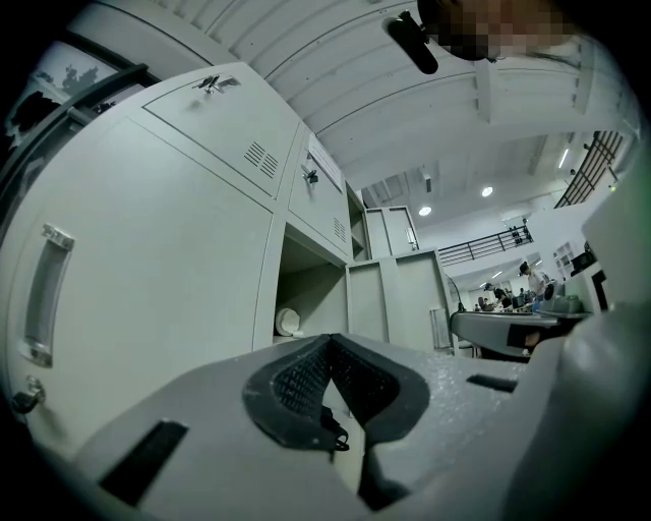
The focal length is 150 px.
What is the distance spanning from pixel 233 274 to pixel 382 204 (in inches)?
228.48

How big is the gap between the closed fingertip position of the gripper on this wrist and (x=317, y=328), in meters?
0.390

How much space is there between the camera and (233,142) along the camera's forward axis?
200 millimetres

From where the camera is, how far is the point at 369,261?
430 millimetres

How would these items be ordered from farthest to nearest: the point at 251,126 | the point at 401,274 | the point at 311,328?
the point at 311,328 → the point at 401,274 → the point at 251,126

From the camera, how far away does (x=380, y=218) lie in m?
0.843

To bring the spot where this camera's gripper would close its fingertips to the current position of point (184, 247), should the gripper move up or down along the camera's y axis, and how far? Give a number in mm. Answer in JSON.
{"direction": "up", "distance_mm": 66}

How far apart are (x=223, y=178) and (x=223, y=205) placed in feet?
0.143

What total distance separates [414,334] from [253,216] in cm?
41.9

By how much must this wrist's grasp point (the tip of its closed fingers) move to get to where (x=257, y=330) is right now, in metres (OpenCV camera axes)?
(-0.096, 0.038, 0.068)

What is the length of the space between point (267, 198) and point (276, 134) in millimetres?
209

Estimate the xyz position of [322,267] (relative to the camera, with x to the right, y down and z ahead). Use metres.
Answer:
(-0.012, 0.027, 0.535)

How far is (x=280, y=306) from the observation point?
59.3 centimetres

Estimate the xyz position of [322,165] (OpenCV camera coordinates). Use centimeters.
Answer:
(-1.2, -33.0, 49.0)

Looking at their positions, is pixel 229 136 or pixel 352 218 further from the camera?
pixel 352 218

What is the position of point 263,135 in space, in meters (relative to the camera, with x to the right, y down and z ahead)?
(-0.136, -0.270, 0.268)

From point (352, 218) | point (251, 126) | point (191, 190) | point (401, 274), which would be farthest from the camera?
point (352, 218)

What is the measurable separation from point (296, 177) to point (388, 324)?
421 mm

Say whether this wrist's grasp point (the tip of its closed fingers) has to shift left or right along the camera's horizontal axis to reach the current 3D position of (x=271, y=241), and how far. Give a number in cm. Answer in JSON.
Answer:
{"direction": "left", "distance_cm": 9.5}

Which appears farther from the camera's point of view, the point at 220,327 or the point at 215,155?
the point at 215,155

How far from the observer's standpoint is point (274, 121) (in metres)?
0.308

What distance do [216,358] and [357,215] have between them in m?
0.917

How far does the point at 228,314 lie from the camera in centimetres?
15.3

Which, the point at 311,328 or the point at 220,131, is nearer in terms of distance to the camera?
the point at 220,131

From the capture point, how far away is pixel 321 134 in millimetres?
1352

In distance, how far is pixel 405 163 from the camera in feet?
4.407

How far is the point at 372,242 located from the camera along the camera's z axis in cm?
79.0
